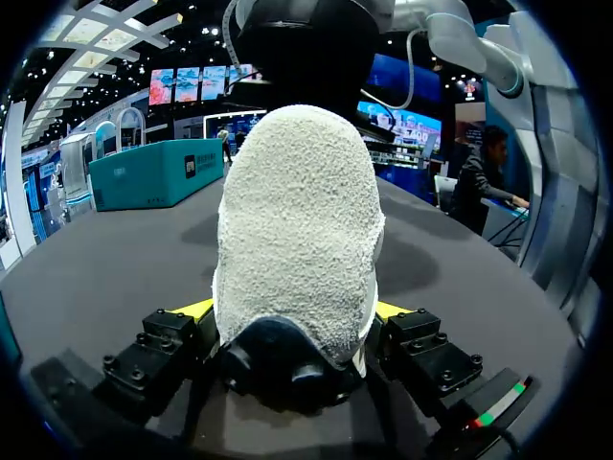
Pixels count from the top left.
**Along the camera's depth axis, how much farther is point (423,80) than point (165,153)?**
174.6 cm

**Of point (172,207) and point (197,333), which has the smaller depth?**
point (197,333)

**Which is at a greater distance from the camera, point (188,191) or point (321,250)?**
point (188,191)

**How far is point (423,80) located from point (310,128)?**
358.6 cm

**What's the camera's distance to point (310,128)?**
6.5 cm

